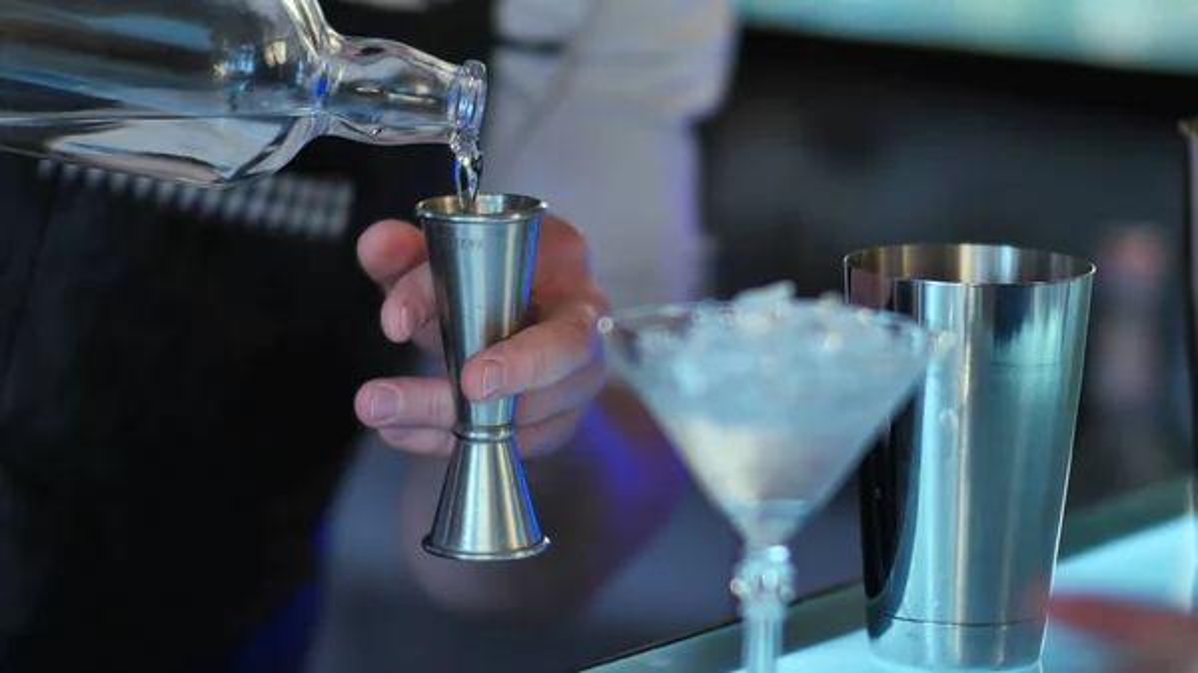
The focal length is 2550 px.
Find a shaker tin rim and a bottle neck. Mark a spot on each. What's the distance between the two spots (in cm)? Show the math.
Shaker tin rim: pixel (1063, 280), depth ≈ 83.6 cm
Bottle neck: pixel (402, 94), depth ≈ 80.0 cm
Gap across the image ≈ 22.2 cm
Depth gap = 83.6 - 80.0 = 3.6 cm
Total distance = √(gap across the image² + depth gap²) = √(22.2² + 3.6²) = 22.5 cm
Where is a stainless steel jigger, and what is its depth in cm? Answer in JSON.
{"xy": [472, 326], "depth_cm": 83.3}
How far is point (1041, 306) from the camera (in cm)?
83.1
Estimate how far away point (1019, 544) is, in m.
0.853
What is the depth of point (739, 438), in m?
0.702
